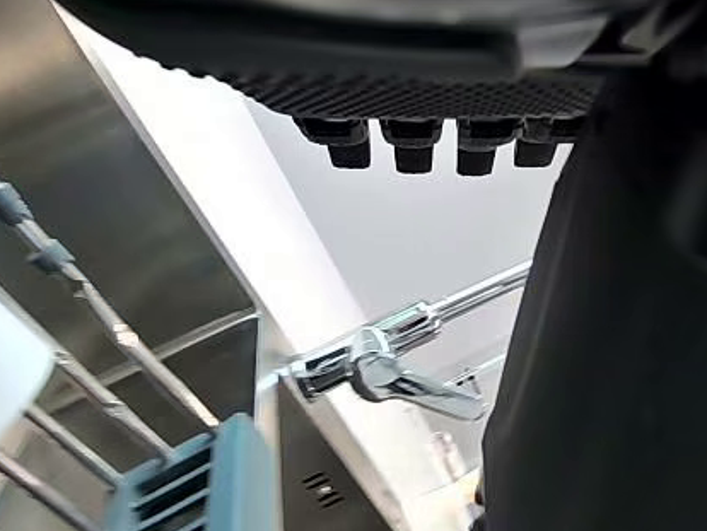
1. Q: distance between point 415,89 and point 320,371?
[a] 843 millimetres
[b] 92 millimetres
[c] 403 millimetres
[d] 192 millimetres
c
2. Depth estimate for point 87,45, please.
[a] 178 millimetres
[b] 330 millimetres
b
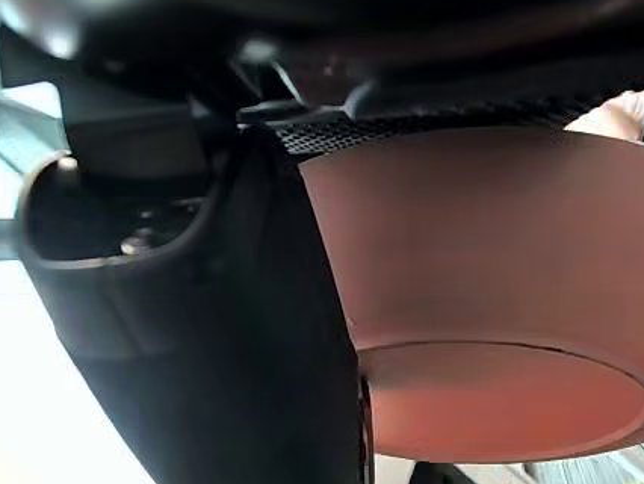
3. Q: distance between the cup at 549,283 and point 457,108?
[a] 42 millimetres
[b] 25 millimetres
a
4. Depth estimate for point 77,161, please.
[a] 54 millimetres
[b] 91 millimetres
a
